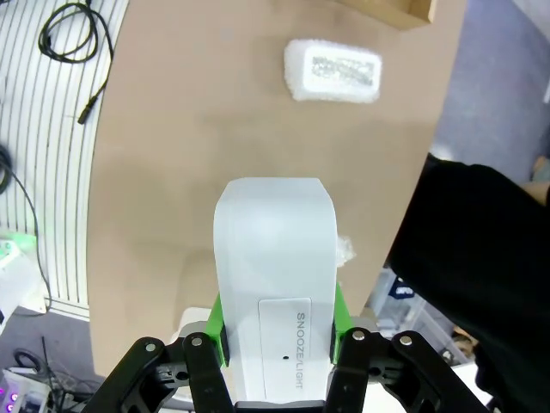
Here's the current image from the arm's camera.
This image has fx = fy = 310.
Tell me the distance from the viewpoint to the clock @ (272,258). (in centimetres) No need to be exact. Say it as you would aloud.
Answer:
Twelve centimetres.
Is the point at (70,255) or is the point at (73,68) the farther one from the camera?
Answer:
The point at (70,255).
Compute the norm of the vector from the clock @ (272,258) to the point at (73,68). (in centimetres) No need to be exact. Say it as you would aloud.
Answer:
Sixty-five centimetres.
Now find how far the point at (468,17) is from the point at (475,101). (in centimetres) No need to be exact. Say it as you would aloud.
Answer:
Fifty-four centimetres.
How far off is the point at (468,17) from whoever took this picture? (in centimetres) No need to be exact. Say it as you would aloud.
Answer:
One hundred thirty-six centimetres.
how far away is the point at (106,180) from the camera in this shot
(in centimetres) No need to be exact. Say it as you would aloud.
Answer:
Forty-eight centimetres.
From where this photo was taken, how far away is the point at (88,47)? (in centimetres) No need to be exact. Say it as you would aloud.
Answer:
Forty-nine centimetres.
